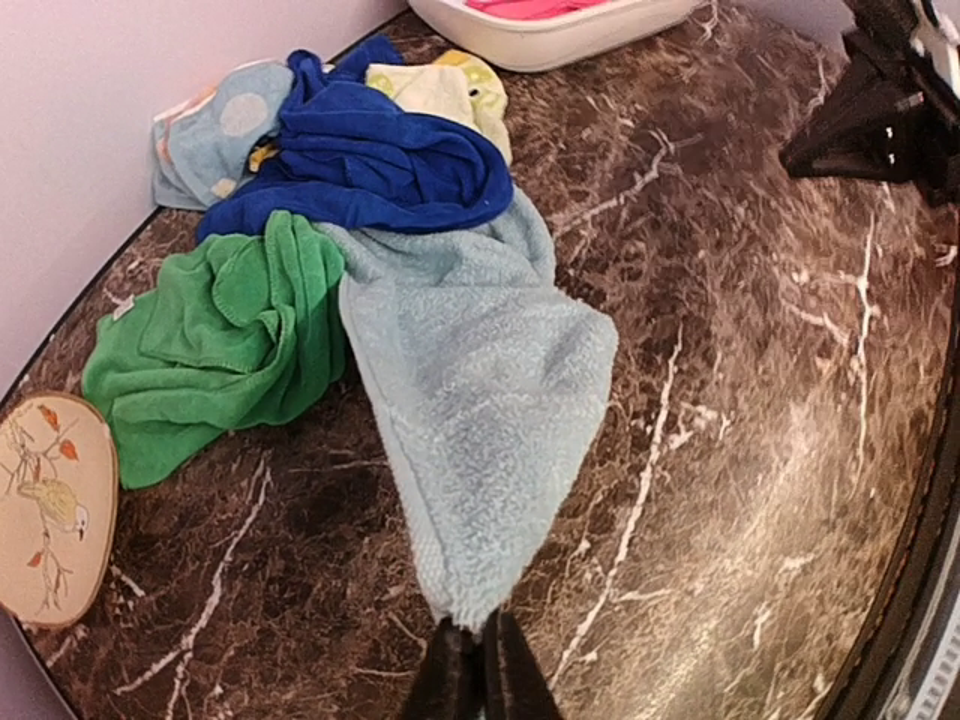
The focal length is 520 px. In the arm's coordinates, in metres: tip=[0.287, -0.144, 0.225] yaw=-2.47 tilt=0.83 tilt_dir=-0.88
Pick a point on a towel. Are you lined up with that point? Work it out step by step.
Towel: at (234, 341)
Going straight down, the gripper lands at: (486, 593)
Gap right in the picture ≈ -0.168 m
Gap up in the picture ≈ 0.159 m
Picture right, in the arm's axes = (cos(yaw), sin(yaw)) = (cos(-2.47), sin(-2.47)) = (-0.783, -0.622)
Picture up, in the arm's axes = (-sin(yaw), cos(yaw)) = (0.622, -0.783)
Move = gap right * picture right + gap up * picture up = -0.168 * (-0.783, -0.622) + 0.159 * (0.622, -0.783) = (0.230, -0.020) m
Goal = tip + move = (0.287, -0.144) + (0.230, -0.020) = (0.517, -0.164) m
Distance to move = sqrt(0.230^2 + (-0.020)^2) = 0.231 m
Lined up (within 0.02 m)? 0.231 >= 0.02, so no
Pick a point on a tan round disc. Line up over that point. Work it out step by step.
Tan round disc: at (57, 456)
Going straight down, the gripper lands at: (486, 593)
Gap right in the picture ≈ -0.356 m
Gap up in the picture ≈ 0.077 m
Picture right, in the arm's axes = (cos(yaw), sin(yaw)) = (cos(-2.47), sin(-2.47)) = (-0.783, -0.622)
Picture up, in the arm's axes = (-sin(yaw), cos(yaw)) = (0.622, -0.783)
Move = gap right * picture right + gap up * picture up = -0.356 * (-0.783, -0.622) + 0.077 * (0.622, -0.783) = (0.327, 0.161) m
Goal = tip + move = (0.287, -0.144) + (0.327, 0.161) = (0.614, 0.017) m
Distance to move = sqrt(0.327^2 + 0.161^2) = 0.364 m
Lined up already (within 0.02 m)? 0.364 >= 0.02, so no
